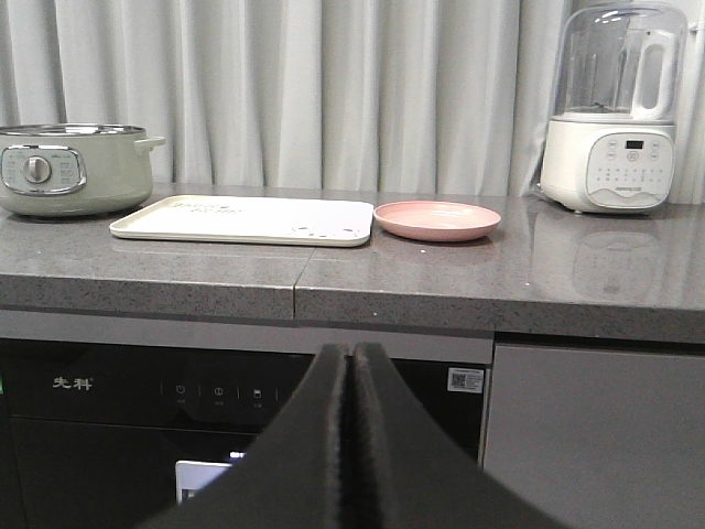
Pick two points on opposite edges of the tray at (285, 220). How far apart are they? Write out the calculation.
True size ≈ 38.0 cm
Opposite edges: (128, 215), (370, 224)
Apparent size = √((370 - 128)² + (224 - 215)²) = 242 px
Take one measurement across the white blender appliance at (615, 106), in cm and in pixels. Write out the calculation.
True size ≈ 22.1 cm
Opposite edges: (555, 101), (673, 112)
Apparent size = √((673 - 555)² + (112 - 101)²) = 119 px
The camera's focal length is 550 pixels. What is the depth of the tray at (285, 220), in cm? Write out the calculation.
Distance = focal length × true size / apparent size = 550 × 38.0 / 242 = 86.4 cm
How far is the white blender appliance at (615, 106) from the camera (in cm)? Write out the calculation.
Distance = focal length × true size / apparent size = 550 × 22.1 / 119 = 102.1 cm
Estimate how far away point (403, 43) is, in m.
1.154
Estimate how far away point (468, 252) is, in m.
0.759
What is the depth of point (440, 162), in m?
1.215
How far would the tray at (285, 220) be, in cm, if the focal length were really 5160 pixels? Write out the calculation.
Distance = focal length × true size / apparent size = 5160 × 38.0 / 242 = 810.2 cm
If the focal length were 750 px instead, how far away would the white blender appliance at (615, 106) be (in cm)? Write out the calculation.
Distance = focal length × true size / apparent size = 750 × 22.1 / 119 = 139.3 cm
